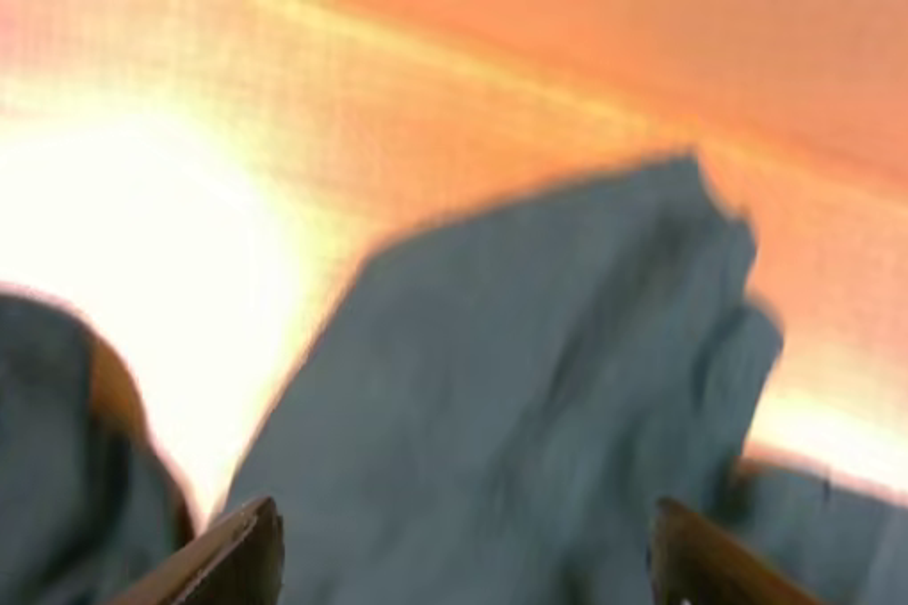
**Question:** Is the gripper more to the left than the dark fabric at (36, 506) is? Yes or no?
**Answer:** No.

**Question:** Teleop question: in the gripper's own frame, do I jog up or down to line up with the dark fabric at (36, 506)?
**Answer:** Down.

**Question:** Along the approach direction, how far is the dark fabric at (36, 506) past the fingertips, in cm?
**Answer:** About 9 cm.

